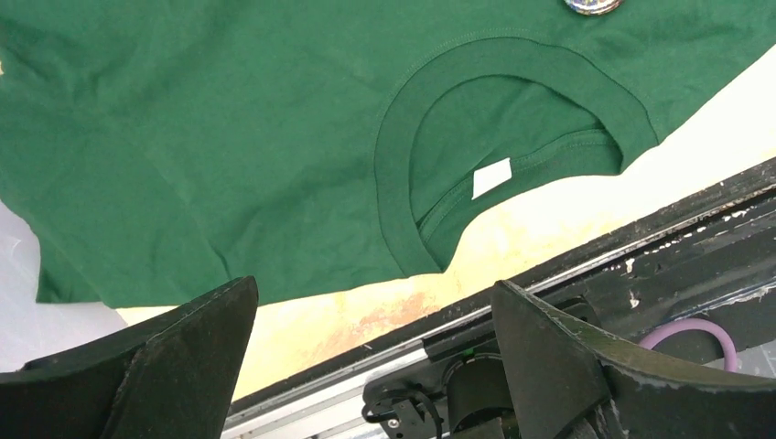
Is the dark green garment at (254, 137) leftward or rightward of the gripper?
(A) right
(B) left
Answer:
B
Forward gap along the approach axis between gripper tips and the dark green garment at (254, 137)?
(A) 0.288 meters
(B) 0.071 meters
(C) 0.143 meters
(D) 0.582 meters
Answer:
C
